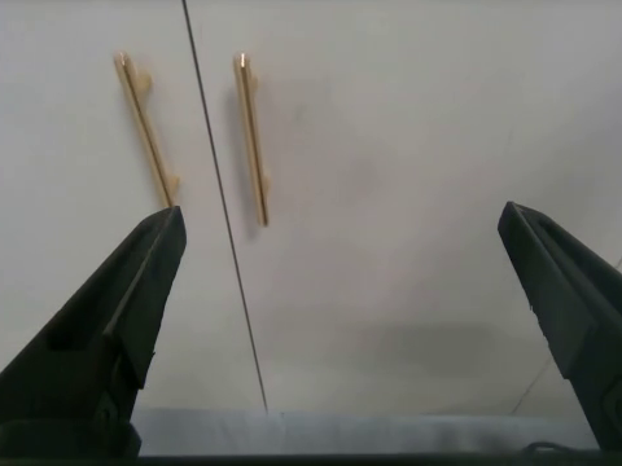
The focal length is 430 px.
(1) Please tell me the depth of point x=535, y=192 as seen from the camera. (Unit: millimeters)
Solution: 367 mm
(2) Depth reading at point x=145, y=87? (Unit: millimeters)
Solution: 305 mm
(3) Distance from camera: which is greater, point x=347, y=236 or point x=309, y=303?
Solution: Point x=309, y=303
